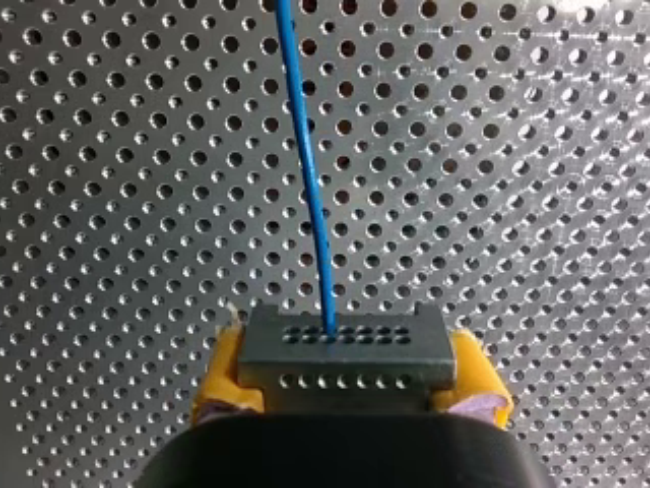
Where along the depth axis is the perforated counter near x=565, y=204, counting from the camera in inches? Answer in a sentence.

In this image, the depth of the perforated counter near x=565, y=204 is roughly 13.9 inches.

Check whether the distance from the camera to the spot at x=204, y=240 is below 8 inches. (Y/N)

N

Report the depth value at the spot at x=57, y=165. Measure in inches. Answer in a sentence.

The estimated depth of the spot at x=57, y=165 from the camera is 13.6 inches.

